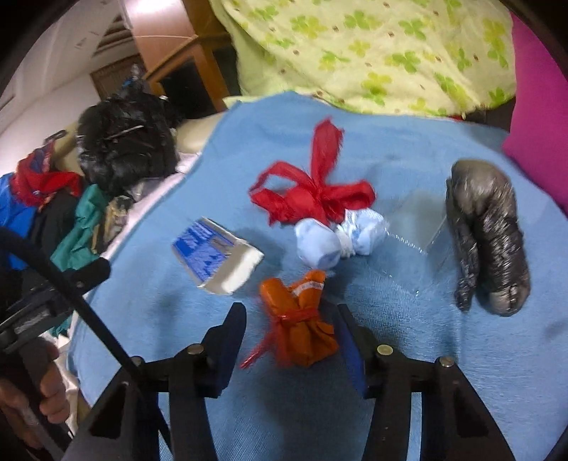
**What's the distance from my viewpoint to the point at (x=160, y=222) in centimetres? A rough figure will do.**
35

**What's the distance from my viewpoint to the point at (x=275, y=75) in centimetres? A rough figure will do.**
70

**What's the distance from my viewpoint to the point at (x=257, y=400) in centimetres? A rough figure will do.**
12

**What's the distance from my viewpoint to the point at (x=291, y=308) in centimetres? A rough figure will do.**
14

